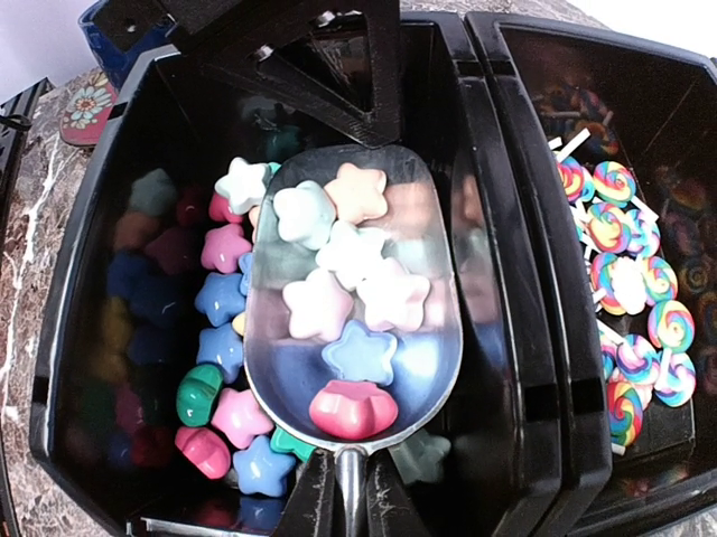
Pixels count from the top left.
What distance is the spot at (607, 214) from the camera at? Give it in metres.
approx. 0.14 m

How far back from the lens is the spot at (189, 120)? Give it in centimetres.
approx. 14 cm

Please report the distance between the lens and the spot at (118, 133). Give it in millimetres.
approx. 101 mm

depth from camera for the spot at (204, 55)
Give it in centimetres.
approx. 9 cm

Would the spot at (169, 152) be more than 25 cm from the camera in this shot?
no

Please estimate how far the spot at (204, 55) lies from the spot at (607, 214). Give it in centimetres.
approx. 17 cm

